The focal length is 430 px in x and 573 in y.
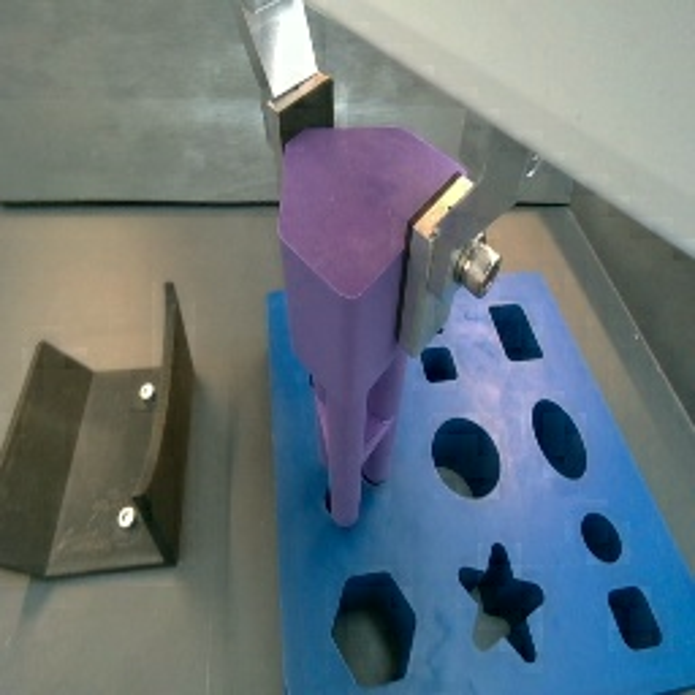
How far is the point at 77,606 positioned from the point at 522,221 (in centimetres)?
48.5

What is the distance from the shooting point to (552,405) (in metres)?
0.294

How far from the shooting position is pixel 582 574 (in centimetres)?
23.4

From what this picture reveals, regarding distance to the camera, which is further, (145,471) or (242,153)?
(242,153)

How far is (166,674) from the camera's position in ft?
0.788

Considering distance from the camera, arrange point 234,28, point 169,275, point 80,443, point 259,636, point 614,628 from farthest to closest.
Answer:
1. point 234,28
2. point 169,275
3. point 80,443
4. point 259,636
5. point 614,628

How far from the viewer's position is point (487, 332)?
32.0 cm

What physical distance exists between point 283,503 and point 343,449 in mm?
83

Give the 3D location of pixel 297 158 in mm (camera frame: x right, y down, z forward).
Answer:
(-13, -45, 133)

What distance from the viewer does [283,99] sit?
13.8 centimetres

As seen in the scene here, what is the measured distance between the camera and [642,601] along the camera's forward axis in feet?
0.761

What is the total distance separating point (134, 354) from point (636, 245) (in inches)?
18.64

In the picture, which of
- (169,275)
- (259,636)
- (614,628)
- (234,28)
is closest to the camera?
(614,628)

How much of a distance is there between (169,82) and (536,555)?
0.459 m

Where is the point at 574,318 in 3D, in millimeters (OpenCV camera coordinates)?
(226, -21, 405)

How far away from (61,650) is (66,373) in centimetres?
14.2

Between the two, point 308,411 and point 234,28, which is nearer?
point 308,411

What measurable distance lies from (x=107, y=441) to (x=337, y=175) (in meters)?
0.257

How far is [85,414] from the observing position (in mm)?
312

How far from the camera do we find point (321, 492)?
9.75 inches

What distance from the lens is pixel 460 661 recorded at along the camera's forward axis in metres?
0.209

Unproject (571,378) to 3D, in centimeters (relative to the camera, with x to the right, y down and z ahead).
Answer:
(16.7, 1.7, 30.3)

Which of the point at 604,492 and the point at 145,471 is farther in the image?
the point at 604,492
